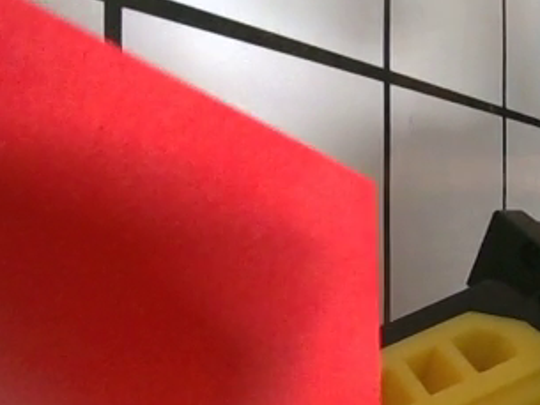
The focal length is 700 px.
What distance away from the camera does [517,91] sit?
29.4 cm

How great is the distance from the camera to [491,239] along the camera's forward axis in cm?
17.6

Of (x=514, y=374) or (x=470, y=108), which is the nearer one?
(x=514, y=374)

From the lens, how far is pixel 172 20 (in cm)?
13.5

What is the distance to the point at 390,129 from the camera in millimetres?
204

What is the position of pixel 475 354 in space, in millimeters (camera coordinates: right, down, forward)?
(42, 31, 142)

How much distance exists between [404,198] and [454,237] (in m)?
0.040

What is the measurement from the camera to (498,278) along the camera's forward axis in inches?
6.85

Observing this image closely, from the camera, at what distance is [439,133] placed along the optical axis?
0.760 ft

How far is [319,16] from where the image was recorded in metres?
0.175

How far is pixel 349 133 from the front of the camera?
0.611ft

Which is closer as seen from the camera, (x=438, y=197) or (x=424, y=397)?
(x=424, y=397)

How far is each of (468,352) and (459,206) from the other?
0.110 metres

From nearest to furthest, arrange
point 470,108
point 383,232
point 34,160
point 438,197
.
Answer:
point 34,160
point 383,232
point 438,197
point 470,108

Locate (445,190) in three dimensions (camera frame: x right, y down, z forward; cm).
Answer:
(6.0, -0.4, 23.6)

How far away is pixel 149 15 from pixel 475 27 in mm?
163

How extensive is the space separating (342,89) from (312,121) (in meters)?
0.017

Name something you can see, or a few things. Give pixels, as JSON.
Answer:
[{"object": "paper", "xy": [9, 221]}]
